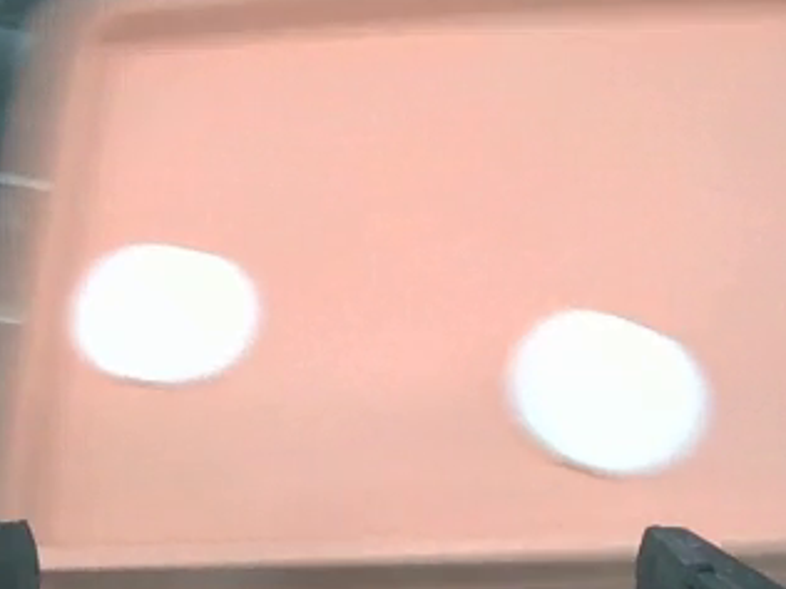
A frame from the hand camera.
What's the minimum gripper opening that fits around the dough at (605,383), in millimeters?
Approximately 68 millimeters.

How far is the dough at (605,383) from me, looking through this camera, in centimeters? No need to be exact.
Approximately 37 centimeters.

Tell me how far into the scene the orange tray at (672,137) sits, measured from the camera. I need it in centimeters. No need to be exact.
Approximately 40 centimeters.

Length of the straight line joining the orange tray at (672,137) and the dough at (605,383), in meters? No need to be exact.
Approximately 0.11 meters.

